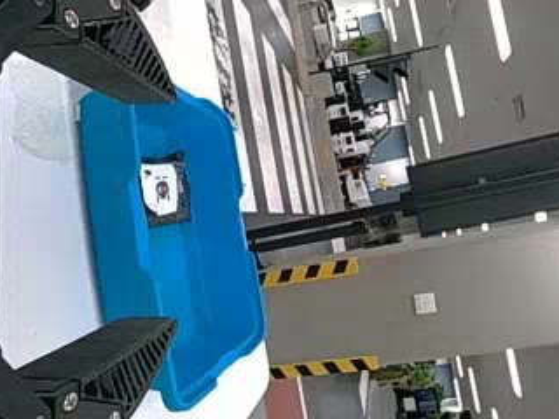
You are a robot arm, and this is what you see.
how far away is the point at (x=89, y=131) from the camera in this shot
about 0.36m
Estimate depth: the point at (x=413, y=404).
about 7.84m
How far apart, point to point, are the point at (x=89, y=131) and the point at (x=154, y=20)?
about 0.28m
